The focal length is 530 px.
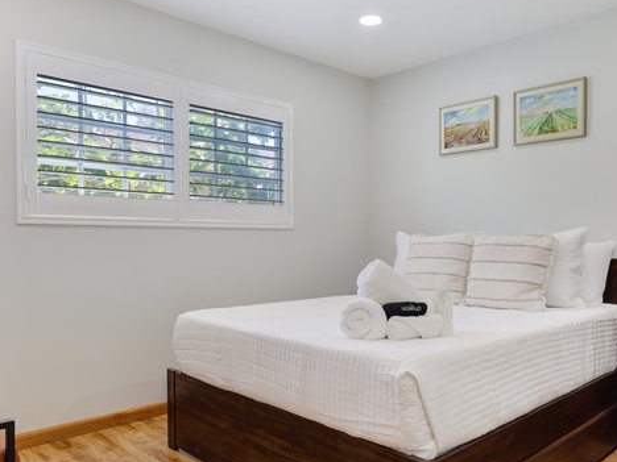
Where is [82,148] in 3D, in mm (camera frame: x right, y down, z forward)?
(-1323, -479, 3171)

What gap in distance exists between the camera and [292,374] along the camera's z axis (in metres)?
2.06

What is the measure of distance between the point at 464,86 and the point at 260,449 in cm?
317

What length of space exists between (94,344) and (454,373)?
89.0 inches

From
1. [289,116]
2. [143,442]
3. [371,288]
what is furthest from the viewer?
[289,116]

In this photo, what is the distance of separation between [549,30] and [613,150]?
3.19 feet

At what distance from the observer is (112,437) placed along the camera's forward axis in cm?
303

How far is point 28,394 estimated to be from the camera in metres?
2.91

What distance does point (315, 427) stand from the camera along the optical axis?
1.99 metres

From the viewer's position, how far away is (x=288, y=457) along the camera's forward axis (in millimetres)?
2104

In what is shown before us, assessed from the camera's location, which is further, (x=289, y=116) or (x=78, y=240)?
(x=289, y=116)

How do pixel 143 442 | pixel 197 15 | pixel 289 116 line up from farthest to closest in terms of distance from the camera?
1. pixel 289 116
2. pixel 197 15
3. pixel 143 442

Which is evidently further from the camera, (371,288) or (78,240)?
(78,240)

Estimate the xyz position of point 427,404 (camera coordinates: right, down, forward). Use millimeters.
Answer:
(387, 565, 1672)

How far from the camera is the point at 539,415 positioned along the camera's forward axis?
7.07 ft

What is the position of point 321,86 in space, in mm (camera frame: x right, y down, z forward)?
(115, -1211, 4523)

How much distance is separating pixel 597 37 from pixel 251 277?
288 cm

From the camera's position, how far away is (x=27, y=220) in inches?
116

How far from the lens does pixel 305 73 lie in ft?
14.5

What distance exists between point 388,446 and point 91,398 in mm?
2123

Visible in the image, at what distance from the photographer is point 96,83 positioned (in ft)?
10.6

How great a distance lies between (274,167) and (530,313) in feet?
7.21

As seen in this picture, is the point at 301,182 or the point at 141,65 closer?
the point at 141,65
